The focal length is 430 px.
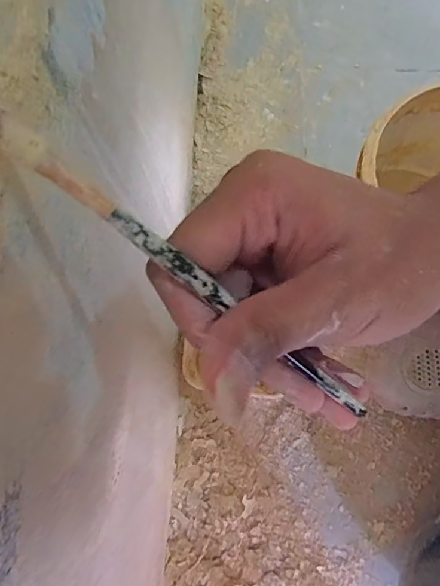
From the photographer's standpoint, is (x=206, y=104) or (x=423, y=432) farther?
(x=206, y=104)

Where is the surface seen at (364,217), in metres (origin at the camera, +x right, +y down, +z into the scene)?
(0.046, -0.024, 0.135)

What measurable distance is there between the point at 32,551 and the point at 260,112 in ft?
1.79

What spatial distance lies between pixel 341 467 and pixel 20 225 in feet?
1.50

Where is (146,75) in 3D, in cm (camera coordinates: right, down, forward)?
(-5.2, -15.4, 29.9)

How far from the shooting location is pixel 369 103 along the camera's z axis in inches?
22.29

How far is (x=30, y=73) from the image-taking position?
136 millimetres

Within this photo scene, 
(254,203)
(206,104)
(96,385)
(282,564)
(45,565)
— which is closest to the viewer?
(254,203)

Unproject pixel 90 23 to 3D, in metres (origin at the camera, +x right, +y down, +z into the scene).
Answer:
(-0.056, -0.118, 0.184)

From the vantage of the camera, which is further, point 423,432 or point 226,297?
point 423,432

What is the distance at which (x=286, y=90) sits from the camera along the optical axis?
0.58m

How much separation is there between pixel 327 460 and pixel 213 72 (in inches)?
20.20

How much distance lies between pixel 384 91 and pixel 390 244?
0.53 metres

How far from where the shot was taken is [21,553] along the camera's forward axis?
149 millimetres

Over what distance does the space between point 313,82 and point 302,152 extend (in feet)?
0.34

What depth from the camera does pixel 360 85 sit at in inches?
22.57

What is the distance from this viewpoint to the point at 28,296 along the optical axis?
5.66 inches

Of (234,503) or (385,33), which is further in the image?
(385,33)

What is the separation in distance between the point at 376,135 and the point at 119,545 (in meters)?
0.36

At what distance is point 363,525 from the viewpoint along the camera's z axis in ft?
1.56

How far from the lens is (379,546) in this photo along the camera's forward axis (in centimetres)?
47.1

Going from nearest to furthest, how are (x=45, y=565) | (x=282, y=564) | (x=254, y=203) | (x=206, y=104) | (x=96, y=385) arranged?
(x=254, y=203)
(x=45, y=565)
(x=96, y=385)
(x=282, y=564)
(x=206, y=104)

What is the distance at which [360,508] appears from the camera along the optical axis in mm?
481
